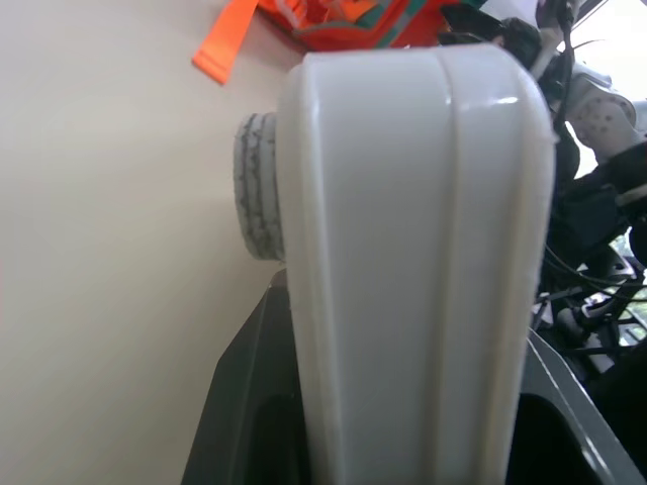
I'm trying to figure out if the surface at column 245, row 33 or the surface at column 272, row 205 is closer to the camera. Which? Answer in JSON. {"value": "surface at column 272, row 205"}
What's the camera's distance to the surface at column 263, row 376, in inches? Answer in JSON. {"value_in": 2.5}
Depth estimate for the surface at column 251, row 366, please. Measure in inches. Answer in JSON. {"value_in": 2.5}
